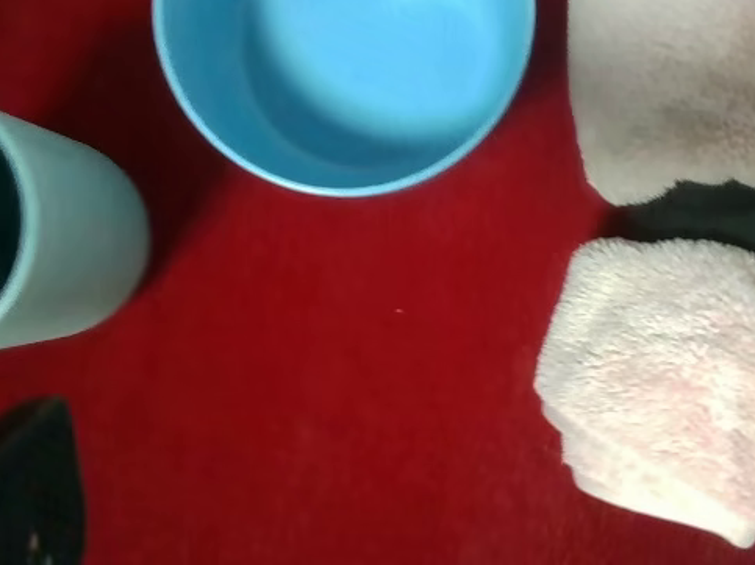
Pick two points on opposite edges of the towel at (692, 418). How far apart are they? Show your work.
True size ≈ 8.1 cm
Opposite edges: (660, 517), (747, 251)
Apparent size = √((747 − 660)² + (517 − 251)²) = 280 px
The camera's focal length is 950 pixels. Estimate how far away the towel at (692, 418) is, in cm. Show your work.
Distance = focal length × true size / apparent size = 950 × 8.1 / 280 = 27.5 cm
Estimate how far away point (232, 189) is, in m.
0.336
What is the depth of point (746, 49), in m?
0.273
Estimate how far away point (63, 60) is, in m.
0.348
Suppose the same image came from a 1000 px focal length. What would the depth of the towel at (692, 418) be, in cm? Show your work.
Distance = focal length × true size / apparent size = 1000 × 8.1 / 280 = 28.9 cm
